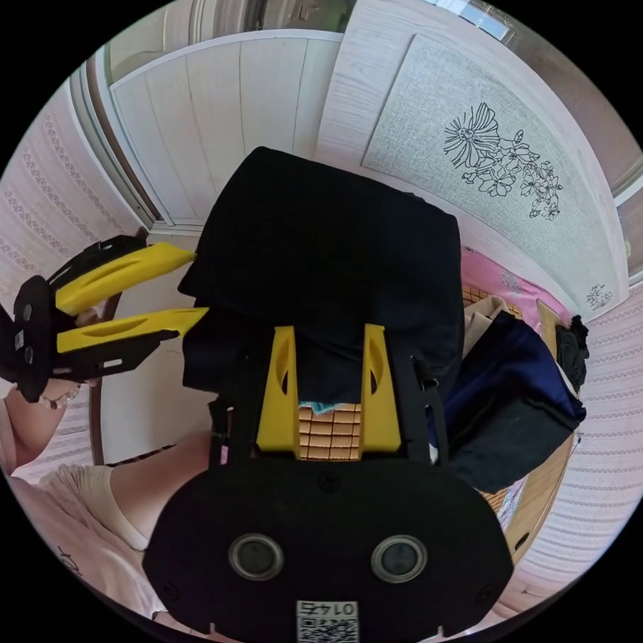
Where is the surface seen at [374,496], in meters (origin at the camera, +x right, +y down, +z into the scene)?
(0.013, 0.046, 0.038)

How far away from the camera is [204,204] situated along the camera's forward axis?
0.752 metres

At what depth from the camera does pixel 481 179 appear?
28.2 cm

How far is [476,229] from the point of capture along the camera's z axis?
0.402 m

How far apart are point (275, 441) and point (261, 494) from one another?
0.021 meters

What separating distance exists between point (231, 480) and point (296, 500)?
0.065ft

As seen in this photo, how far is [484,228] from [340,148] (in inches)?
16.47

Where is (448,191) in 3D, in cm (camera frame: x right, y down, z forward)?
(28.7, -30.2, 34.5)

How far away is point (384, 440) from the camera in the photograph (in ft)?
0.192

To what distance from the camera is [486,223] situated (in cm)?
37.5

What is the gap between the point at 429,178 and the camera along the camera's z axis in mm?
336

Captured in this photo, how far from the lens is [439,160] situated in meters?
0.289

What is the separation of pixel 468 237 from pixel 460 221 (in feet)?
0.210

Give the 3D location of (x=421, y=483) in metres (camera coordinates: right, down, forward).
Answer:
(0.027, 0.045, 0.040)

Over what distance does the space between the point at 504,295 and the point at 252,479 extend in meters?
0.741

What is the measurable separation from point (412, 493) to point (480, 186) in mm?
549

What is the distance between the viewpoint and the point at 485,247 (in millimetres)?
442

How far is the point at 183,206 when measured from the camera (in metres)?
0.752
